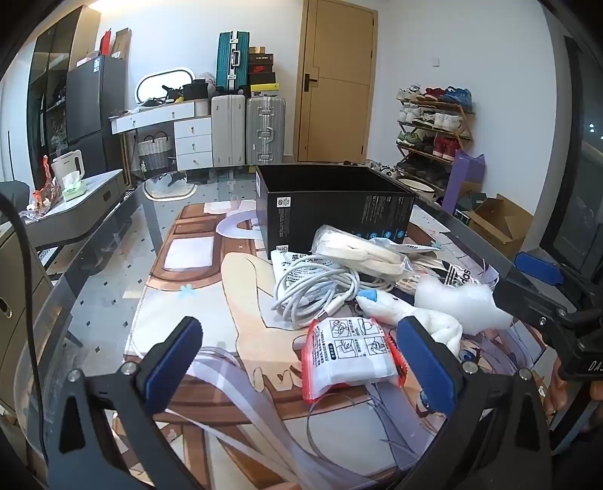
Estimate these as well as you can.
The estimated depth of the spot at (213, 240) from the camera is 268mm.
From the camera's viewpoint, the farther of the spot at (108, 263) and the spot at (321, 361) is the spot at (108, 263).
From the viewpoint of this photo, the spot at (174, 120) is 1567mm away.
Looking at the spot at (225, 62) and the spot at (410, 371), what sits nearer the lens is the spot at (410, 371).
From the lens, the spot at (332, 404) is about 121mm away.
